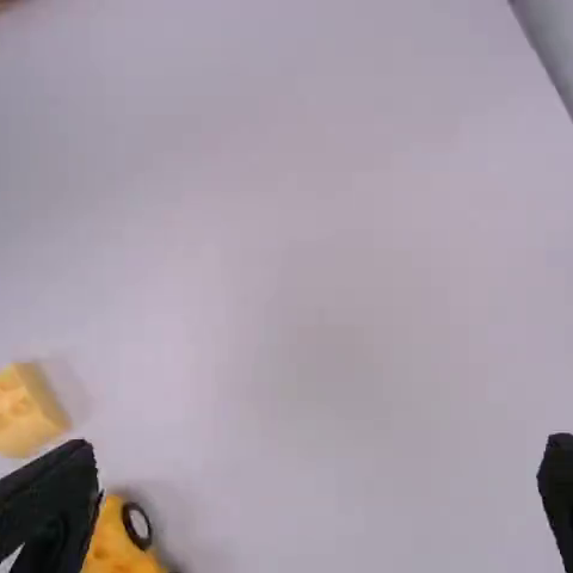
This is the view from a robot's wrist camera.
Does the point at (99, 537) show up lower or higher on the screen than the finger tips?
Lower
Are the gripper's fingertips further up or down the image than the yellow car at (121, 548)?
Up
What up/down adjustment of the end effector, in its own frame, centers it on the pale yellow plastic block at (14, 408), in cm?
9.6 down
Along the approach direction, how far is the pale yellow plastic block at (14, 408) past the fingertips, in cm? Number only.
13.0
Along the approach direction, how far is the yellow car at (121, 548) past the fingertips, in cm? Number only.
9.1
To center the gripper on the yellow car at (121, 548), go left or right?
left
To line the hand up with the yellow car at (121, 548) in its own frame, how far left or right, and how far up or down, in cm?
10.5 left, 15.7 down
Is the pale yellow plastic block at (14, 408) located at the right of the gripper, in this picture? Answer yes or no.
No
